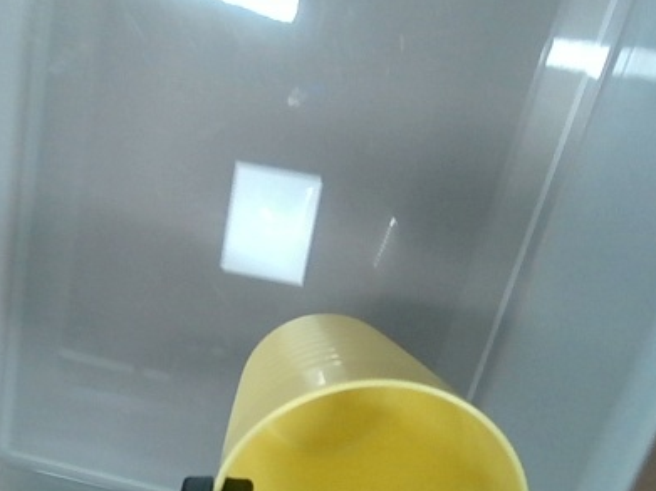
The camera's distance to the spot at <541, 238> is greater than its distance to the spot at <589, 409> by 5.5cm.
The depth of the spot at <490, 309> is 28.1cm.
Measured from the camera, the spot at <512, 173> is 26.7cm away.
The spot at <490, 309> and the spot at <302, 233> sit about 8.5cm from each other.
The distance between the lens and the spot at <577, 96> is 25.9cm.
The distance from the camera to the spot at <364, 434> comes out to 23.7cm.
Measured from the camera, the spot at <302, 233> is 27.1cm away.
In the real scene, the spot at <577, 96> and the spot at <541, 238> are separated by 5.5cm, point to point.
